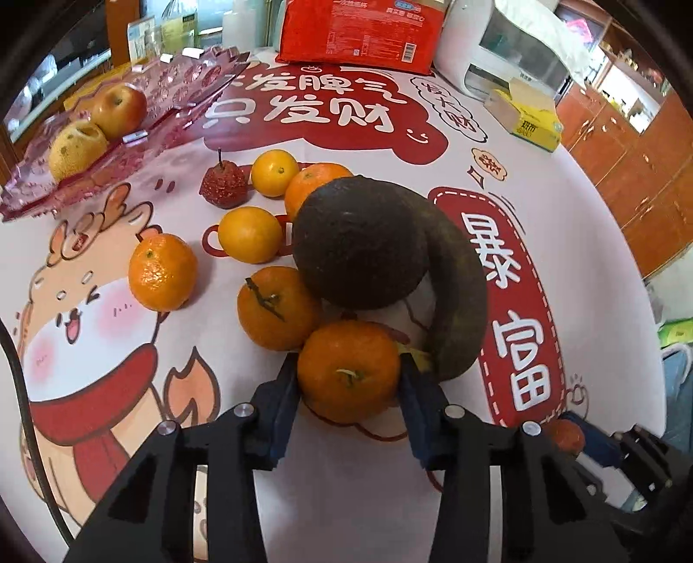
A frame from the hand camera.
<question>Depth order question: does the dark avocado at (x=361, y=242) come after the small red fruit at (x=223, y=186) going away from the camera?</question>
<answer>Nope</answer>
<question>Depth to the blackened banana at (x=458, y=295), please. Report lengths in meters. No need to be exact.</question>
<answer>0.13 meters</answer>
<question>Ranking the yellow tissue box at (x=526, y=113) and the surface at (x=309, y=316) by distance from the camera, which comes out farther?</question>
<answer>The yellow tissue box at (x=526, y=113)</answer>
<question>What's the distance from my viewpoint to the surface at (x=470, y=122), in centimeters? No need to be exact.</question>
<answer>30 centimeters</answer>
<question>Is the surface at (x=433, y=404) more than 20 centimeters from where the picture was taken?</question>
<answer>Nope</answer>
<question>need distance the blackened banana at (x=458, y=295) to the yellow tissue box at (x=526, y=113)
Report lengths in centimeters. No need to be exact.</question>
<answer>41 centimeters</answer>
